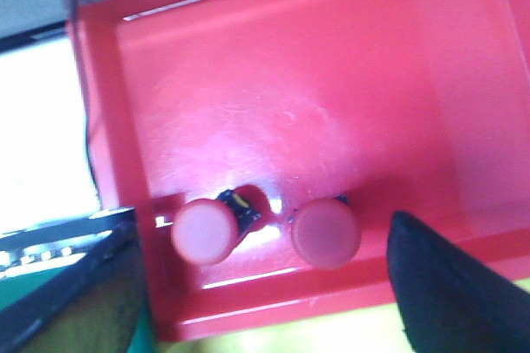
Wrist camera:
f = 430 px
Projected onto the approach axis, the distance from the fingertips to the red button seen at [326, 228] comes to 10.2 cm.
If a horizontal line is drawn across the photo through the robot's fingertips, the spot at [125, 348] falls below it.
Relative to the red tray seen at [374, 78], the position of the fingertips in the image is lower.
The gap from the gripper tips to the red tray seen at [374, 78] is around 22.2 cm.
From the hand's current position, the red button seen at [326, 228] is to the right.
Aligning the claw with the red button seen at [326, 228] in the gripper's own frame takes 3.2 cm right and 5.9 cm down.
